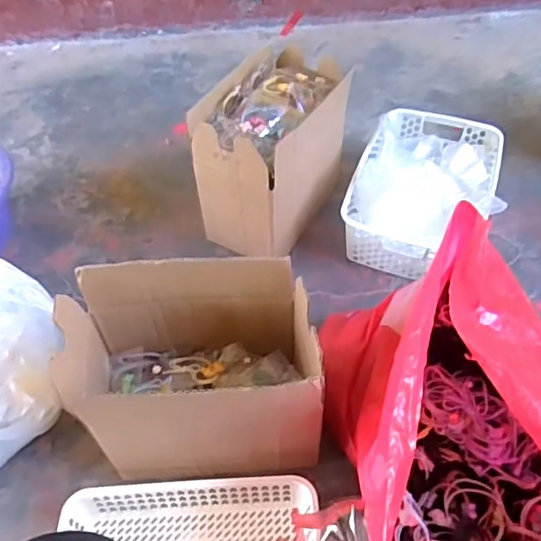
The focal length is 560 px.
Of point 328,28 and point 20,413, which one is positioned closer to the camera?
point 20,413

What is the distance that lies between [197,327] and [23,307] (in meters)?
0.226

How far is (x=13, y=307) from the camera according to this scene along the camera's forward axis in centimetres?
69.3

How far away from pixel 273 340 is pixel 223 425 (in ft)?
0.477

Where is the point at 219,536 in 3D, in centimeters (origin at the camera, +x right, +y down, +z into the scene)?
(-5.5, 28.7, 60.8)

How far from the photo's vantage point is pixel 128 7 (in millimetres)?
1309

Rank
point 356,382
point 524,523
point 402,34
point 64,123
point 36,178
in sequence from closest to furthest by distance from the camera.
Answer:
point 524,523
point 356,382
point 36,178
point 64,123
point 402,34

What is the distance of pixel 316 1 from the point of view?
1333 mm

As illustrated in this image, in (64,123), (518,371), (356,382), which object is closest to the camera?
(518,371)

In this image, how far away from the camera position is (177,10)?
1.322 m

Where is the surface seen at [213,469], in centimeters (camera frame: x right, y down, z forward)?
(-6.3, 22.3, 63.0)

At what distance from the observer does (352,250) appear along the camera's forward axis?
0.830m

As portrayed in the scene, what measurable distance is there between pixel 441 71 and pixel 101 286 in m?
0.947

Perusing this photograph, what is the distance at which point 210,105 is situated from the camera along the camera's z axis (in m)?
0.769

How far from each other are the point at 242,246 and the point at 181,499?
1.242 feet

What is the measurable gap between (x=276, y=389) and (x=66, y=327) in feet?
0.716

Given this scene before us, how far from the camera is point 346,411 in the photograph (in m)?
0.634

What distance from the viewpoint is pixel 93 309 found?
609 millimetres

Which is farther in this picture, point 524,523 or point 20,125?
point 20,125

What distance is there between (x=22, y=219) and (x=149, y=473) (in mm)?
514

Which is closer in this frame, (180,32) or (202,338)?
(202,338)

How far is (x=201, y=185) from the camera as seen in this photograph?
802mm

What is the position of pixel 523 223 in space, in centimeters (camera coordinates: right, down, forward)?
(40.6, -7.5, 90.6)
